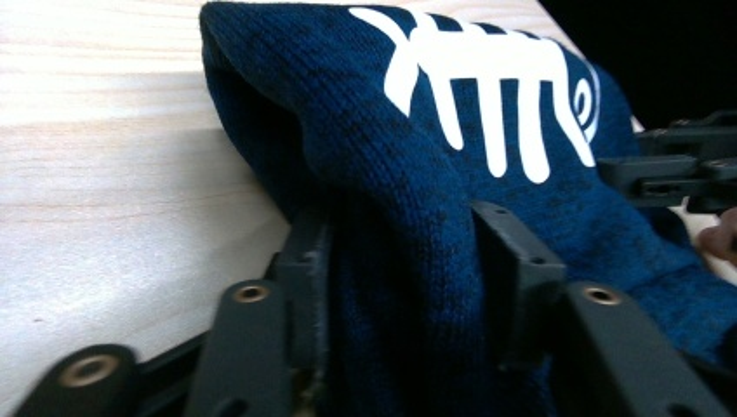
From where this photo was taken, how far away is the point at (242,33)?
72 mm

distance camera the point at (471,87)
98 mm

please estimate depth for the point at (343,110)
68 mm

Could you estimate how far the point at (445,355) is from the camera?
71 mm

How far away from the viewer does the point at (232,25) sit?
74 mm

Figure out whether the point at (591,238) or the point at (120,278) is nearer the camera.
the point at (120,278)

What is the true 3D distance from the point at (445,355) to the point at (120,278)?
76 mm

